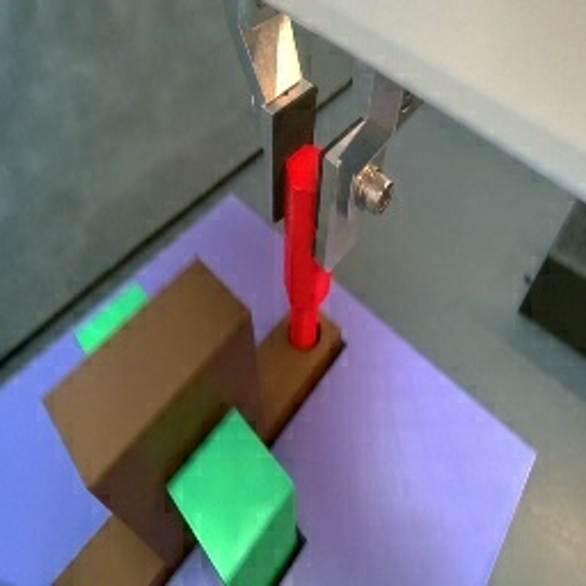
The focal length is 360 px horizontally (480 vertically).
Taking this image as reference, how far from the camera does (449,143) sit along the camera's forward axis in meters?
0.397

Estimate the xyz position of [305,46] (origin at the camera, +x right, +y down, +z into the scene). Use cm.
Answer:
(2.3, -22.3, 42.6)

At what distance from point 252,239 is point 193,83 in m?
0.177

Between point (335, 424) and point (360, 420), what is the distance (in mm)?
13

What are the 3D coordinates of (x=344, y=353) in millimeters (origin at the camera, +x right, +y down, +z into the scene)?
(33, 25, 204)

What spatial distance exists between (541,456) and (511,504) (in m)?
0.087

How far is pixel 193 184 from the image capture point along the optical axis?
0.352 m

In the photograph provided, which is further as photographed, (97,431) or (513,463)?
(513,463)

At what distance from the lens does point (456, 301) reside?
0.944 ft

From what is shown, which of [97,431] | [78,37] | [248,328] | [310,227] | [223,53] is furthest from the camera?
[223,53]

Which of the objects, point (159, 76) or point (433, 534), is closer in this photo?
point (433, 534)

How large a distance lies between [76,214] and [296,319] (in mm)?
224

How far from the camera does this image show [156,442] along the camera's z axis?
10.9 cm

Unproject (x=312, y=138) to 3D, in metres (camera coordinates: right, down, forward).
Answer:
(0.011, -0.049, 0.147)

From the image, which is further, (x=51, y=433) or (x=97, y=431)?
(x=51, y=433)

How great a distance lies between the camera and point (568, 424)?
234mm

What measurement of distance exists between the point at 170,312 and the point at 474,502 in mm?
147

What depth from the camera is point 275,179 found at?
0.468 ft

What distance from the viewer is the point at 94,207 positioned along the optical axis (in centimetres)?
30.7

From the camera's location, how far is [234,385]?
0.431ft

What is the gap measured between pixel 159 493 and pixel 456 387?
15.2cm

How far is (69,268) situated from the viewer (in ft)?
0.972

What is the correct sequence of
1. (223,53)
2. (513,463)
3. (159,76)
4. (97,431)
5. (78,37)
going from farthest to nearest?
(223,53)
(159,76)
(78,37)
(513,463)
(97,431)
